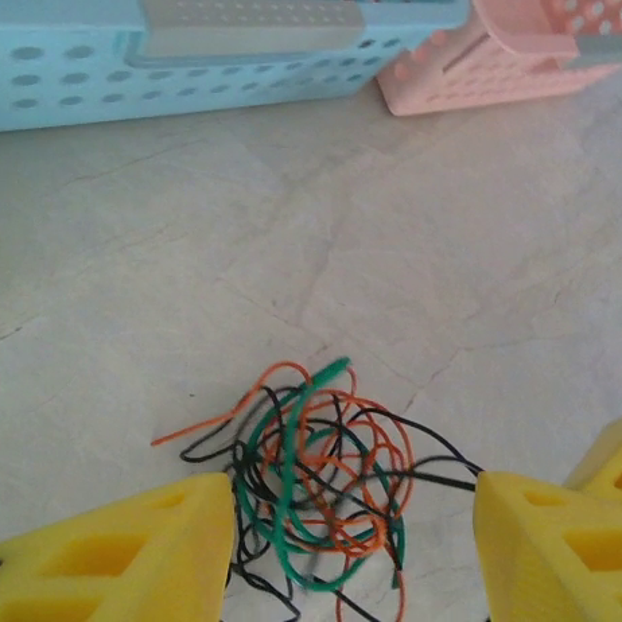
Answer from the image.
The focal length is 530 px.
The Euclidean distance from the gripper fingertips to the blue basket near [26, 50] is 15.5 centimeters.
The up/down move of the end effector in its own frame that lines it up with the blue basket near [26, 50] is 7.1 centimeters up.
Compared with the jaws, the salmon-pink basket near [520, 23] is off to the right.
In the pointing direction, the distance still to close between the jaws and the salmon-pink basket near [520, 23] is 36.0 centimeters.
